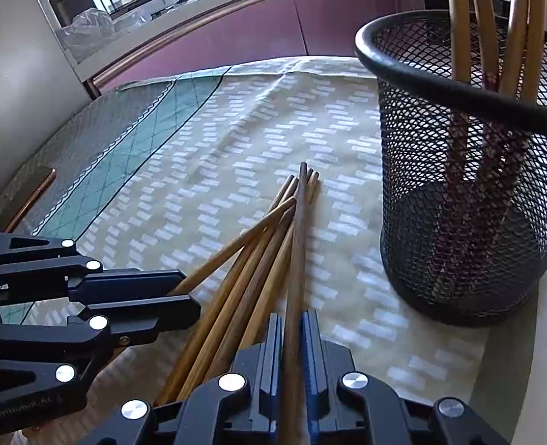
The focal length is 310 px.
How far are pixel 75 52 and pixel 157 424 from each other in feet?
2.249

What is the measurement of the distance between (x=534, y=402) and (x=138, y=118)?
41.9 centimetres

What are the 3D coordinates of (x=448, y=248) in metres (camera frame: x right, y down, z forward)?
(0.053, 0.007, 0.085)

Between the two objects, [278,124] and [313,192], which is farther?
[278,124]

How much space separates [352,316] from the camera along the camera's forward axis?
122 millimetres

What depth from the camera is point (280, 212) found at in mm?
166

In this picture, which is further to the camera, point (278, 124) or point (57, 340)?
point (278, 124)

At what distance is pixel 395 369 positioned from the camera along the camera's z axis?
10.2 centimetres

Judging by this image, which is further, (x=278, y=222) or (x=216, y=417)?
(x=278, y=222)

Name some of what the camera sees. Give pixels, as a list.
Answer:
- black wire-mesh cup [491, 199]

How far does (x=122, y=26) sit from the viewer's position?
524 mm

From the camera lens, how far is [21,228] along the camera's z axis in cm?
27.3

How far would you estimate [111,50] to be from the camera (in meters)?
0.522

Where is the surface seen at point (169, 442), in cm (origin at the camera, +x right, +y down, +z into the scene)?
(-2.8, 5.5, 6.2)

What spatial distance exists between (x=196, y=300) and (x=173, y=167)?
0.411 feet

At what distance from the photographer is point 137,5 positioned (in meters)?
0.644

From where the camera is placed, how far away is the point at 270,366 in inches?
3.38

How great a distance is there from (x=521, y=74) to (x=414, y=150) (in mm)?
60
